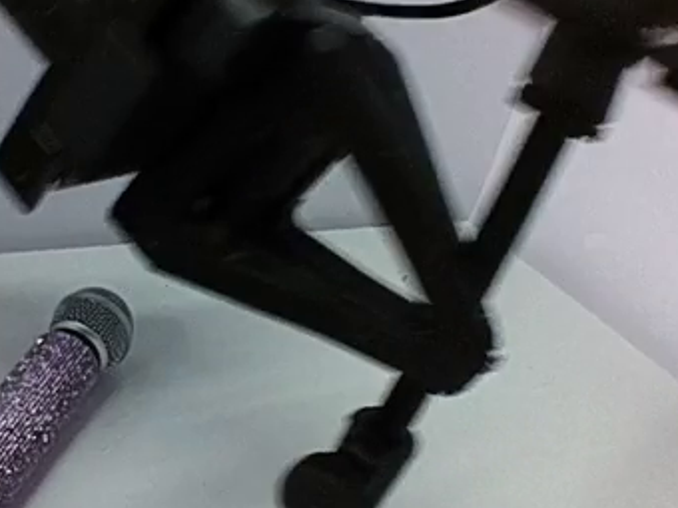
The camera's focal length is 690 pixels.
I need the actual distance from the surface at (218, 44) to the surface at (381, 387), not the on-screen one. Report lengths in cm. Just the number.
39.0
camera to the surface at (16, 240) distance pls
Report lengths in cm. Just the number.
48.9
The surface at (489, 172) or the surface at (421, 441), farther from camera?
surface at (489, 172)
